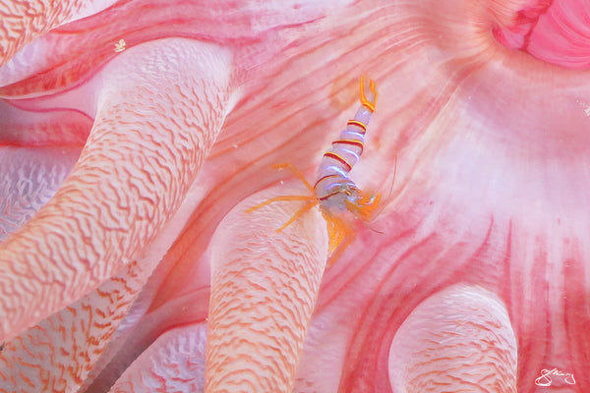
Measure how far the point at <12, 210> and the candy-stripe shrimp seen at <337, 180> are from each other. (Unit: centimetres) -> I'd say 5.7 centimetres.
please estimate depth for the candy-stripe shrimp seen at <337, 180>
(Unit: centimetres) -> Estimated at 16.2 centimetres.
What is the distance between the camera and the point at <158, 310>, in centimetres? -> Close to 17.1 centimetres.
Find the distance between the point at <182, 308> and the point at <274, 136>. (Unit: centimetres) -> Roughly 3.3 centimetres.
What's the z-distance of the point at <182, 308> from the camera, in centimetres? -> 17.0 centimetres or so.
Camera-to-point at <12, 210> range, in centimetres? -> It's 17.2 centimetres away.
